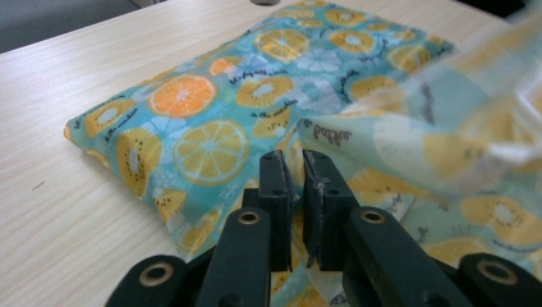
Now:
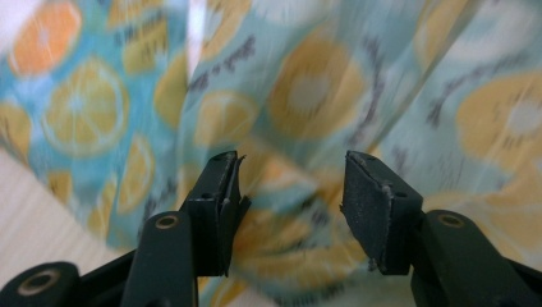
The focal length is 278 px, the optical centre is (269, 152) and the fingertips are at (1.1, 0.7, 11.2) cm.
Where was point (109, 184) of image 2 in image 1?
[215, 212]
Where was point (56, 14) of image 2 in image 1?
[195, 83]
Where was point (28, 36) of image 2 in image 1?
[168, 90]
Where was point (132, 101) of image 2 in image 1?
[250, 155]
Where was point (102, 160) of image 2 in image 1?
[216, 192]
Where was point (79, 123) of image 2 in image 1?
[207, 160]
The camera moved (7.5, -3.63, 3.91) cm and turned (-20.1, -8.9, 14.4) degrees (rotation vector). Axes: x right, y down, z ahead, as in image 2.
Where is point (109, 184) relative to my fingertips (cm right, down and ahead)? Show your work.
Match in image 1: (215, 212)
Lens distortion: small
Corrected for the turn = (215, 212) rotated by (20.1, 8.9, -14.4) degrees = (263, 120)
Disparity in x = 263 − 109 = 154 px
Pixels from centre = 263 − 269 = -6 px
Depth = (focal length × move right − pixels from centre × move ahead) ÷ disparity = (278 × 7.5 − (-6) × 3.91) ÷ 154 = (2085 − (-23.46)) ÷ 154 = 2108.46 ÷ 154 = 13.7 cm
Right of the camera = (x − centre x) × depth ÷ focal length = (109 − 269) × 13.7 ÷ 278 = -7.9 cm
Down from the camera = (y − centre y) × depth ÷ focal length = (184 − 152) × 13.7 ÷ 278 = 1.6 cm
Offset = (right, down, depth) − fingertips = (-7.9, 1.6, 13.7) − (1.1, 0.7, 11.2) = (-9.0, 0.9, 2.5) cm
Between the fingers? no
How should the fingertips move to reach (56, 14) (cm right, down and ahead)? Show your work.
Match in image 1: (195, 83)
Lens distortion: small
Corrected for the turn = (195, 83) rotated by (20.1, 8.9, -14.4) degrees = (203, -10)
Disparity in x = 203 − 56 = 147 px
Pixels from centre = 203 − 269 = -66 px
Depth = (focal length × move right − pixels from centre × move ahead) ÷ disparity = (278 × 7.5 − (-66) × 3.91) ÷ 147 = (2085 − (-258.06)) ÷ 147 = 2343.06 ÷ 147 = 15.9 cm
Right of the camera ≈ -12.3 cm
Down from the camera ≈ -8.0 cm
Offset = (right, down, depth) − fingertips = (-12.3, -8.0, 15.9) − (1.1, 0.7, 11.2) = (-13.4, -8.7, 4.7) cm
Between the fingers? no
